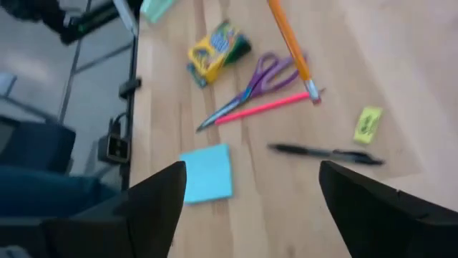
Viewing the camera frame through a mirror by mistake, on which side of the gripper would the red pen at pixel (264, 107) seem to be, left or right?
left

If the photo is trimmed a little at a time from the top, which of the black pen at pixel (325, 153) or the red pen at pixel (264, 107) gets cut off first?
the red pen

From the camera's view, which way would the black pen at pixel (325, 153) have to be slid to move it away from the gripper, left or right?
right

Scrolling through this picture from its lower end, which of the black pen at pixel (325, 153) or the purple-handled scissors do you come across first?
the black pen

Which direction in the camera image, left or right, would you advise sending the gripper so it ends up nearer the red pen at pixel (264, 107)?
right

